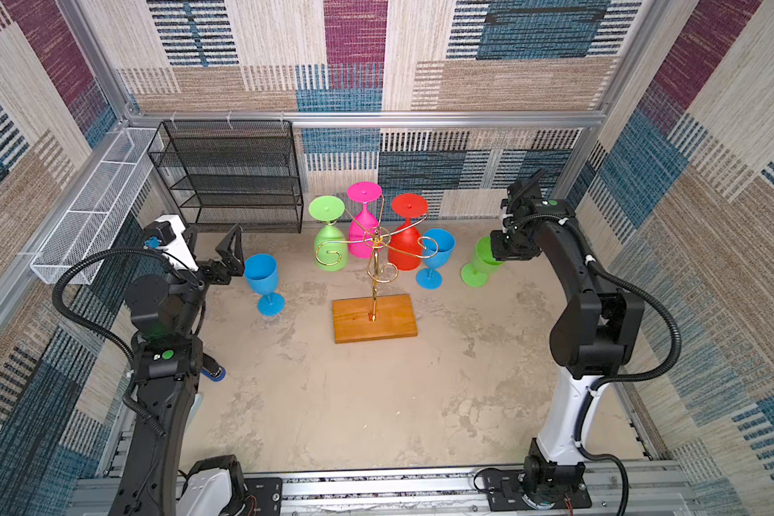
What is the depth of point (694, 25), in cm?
71.5
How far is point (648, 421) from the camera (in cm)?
85.6
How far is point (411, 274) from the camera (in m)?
1.089
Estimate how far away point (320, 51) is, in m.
0.844
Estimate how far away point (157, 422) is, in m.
0.465
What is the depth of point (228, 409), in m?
0.864
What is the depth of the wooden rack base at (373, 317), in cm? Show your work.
True size ≈ 22.0 cm
Edge pixels: (332, 321), (414, 313)
Size in the image = √((414 - 332)² + (321 - 313)²) = 82 px
Focal length ≈ 380 px
Distance = focal length × true size / size in the image = 380 × 22.0 / 82 = 102.0 cm
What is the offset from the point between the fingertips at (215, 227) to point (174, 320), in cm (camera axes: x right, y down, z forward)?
-1.0, 14.7, -13.6
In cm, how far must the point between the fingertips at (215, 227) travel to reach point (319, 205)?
22.0
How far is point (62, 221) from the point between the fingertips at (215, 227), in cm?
29.3
